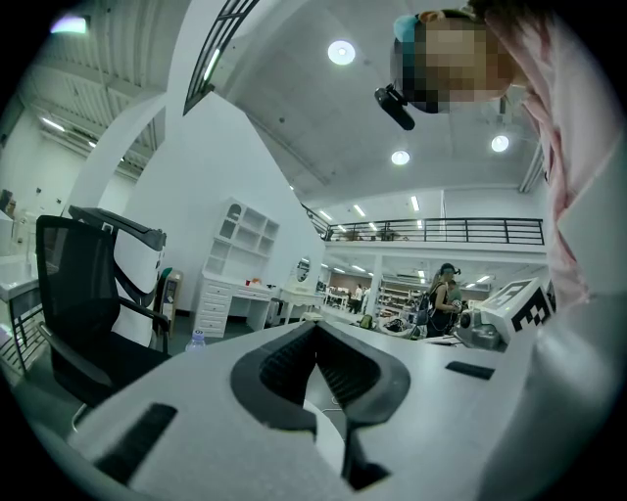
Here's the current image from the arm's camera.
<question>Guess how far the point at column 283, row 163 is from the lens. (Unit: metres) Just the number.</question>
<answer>6.08</answer>
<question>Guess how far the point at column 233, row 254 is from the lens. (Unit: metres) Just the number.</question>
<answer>2.09</answer>
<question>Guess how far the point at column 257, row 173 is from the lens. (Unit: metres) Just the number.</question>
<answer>2.37</answer>
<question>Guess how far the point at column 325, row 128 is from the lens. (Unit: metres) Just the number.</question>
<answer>4.20</answer>
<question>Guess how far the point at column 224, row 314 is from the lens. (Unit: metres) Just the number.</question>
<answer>1.59</answer>
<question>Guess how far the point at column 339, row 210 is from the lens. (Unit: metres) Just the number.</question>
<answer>7.58</answer>
